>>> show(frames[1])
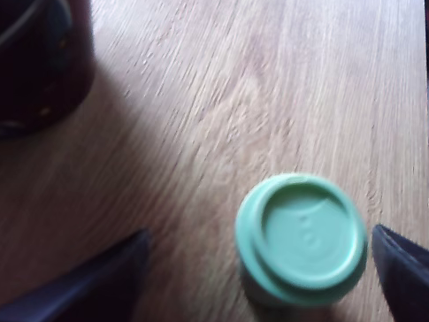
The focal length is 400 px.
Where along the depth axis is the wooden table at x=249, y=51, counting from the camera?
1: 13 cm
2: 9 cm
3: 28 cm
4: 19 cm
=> 4
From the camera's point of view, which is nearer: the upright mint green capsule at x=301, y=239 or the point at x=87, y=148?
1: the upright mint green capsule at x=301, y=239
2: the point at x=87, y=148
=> 1
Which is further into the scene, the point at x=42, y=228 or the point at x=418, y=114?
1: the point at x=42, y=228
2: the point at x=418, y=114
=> 2
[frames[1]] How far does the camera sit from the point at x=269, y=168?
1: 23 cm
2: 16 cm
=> 2
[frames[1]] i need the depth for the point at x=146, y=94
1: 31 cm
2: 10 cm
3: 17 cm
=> 3
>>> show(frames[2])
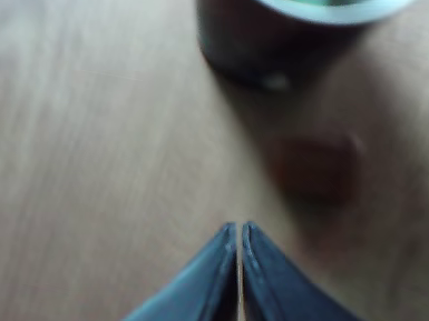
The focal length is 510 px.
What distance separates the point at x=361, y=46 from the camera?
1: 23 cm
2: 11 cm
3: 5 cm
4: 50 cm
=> 1
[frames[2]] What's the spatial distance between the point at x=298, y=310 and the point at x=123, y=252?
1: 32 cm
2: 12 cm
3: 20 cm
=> 2
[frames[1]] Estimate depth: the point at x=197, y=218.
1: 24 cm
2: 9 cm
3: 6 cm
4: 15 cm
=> 4
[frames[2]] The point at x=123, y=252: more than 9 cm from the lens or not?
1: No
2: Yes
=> 2
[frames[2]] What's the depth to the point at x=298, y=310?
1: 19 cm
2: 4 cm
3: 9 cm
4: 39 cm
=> 3
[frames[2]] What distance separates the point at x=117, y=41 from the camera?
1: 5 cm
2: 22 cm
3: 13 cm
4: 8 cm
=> 2
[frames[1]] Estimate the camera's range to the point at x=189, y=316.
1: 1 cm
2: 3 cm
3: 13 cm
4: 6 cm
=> 3
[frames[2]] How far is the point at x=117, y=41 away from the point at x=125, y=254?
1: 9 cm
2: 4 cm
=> 1
